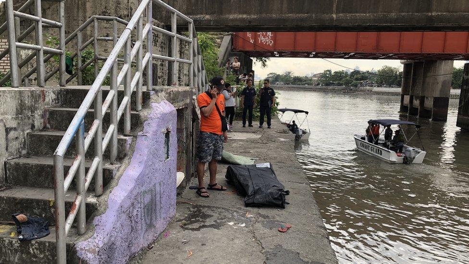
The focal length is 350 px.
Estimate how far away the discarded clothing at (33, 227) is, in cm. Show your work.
Edges: (16, 227), (49, 227)
Physical span ≈ 26.0 cm
Span in the image = 49 - 16 = 33 px
Distance from the camera = focal length × physical span / span in the image = 350 × 26.0 / 33 = 275.8 cm
